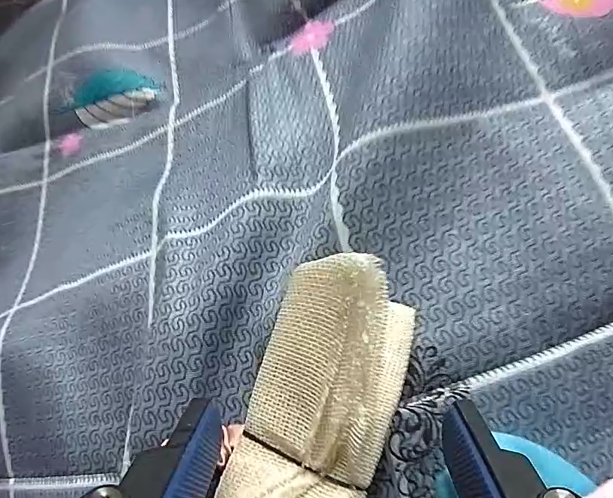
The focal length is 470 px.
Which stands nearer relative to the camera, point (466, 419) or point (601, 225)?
point (466, 419)

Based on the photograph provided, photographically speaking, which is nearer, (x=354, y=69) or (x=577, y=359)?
(x=577, y=359)

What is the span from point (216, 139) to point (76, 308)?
119 mm

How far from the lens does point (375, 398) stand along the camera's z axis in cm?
13.1

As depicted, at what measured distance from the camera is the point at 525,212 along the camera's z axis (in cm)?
16.4

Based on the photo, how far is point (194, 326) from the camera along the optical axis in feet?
0.602

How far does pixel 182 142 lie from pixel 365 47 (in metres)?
0.123

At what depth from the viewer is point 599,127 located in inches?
6.48

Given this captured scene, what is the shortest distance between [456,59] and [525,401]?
0.487 feet

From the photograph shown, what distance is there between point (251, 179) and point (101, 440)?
0.137 m

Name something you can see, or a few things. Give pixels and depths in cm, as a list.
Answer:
- bedspread (483, 136): 18.2 cm

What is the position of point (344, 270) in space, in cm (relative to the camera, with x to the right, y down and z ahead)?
(1.1, 0.6, 13.3)

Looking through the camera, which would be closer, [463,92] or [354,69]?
[463,92]

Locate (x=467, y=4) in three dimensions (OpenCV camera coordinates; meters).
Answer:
(0.077, -0.123, 0.197)

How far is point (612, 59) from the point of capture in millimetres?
170

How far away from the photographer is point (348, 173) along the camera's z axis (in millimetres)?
187

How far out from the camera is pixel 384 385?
0.444 ft

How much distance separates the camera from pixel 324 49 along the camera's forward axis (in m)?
0.241
